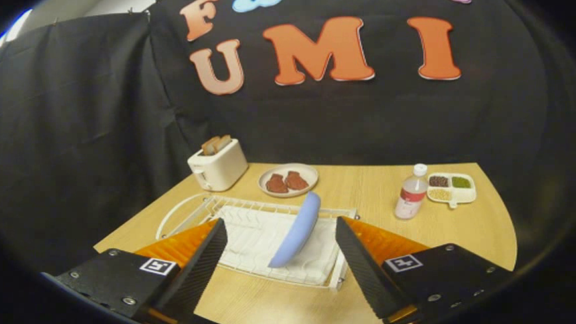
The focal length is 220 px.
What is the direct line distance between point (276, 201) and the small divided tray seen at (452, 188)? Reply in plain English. The actual distance between point (276, 201) and the small divided tray seen at (452, 188) is close to 535 mm.
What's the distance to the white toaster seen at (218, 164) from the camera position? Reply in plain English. The camera sees the white toaster seen at (218, 164) at a depth of 677 mm.
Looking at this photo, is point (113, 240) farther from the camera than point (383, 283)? Yes
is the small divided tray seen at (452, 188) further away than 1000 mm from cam No
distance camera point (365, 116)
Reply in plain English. The distance from the camera to point (365, 116) is 688 mm.
